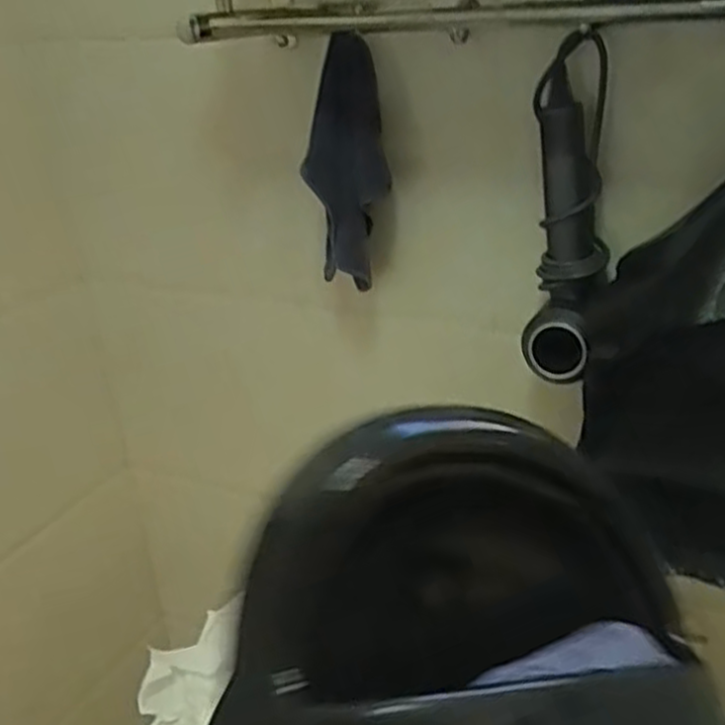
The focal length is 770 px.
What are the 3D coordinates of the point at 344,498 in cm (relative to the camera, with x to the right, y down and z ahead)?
(-0.4, 2.8, 15.8)

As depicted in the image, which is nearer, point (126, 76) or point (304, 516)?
point (304, 516)

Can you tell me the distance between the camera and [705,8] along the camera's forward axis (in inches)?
20.22

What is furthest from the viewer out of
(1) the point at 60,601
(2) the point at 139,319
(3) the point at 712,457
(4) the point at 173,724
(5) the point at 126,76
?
(2) the point at 139,319

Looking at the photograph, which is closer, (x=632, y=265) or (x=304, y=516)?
(x=304, y=516)

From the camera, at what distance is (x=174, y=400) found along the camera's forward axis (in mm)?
1238

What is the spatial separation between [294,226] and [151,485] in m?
0.51

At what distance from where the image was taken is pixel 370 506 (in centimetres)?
16.1

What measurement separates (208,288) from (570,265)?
0.60m

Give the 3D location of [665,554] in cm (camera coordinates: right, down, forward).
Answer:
(26.3, 16.7, 65.3)

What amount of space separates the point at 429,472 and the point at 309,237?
0.92m

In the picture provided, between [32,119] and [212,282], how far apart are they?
0.31 metres

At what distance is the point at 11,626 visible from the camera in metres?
1.00

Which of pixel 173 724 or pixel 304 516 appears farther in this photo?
pixel 173 724

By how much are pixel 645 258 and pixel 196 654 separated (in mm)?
596

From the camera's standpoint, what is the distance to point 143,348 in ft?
3.97

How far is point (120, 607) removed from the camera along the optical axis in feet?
3.42

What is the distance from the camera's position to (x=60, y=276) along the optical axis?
1184mm

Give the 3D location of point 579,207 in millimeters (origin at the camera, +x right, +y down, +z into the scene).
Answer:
(193, -138, 678)

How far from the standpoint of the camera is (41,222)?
3.753ft

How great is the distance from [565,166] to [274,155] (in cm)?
39.3

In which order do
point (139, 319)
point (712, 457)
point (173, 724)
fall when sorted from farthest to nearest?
point (139, 319), point (173, 724), point (712, 457)

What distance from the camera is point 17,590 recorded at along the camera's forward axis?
100.4cm
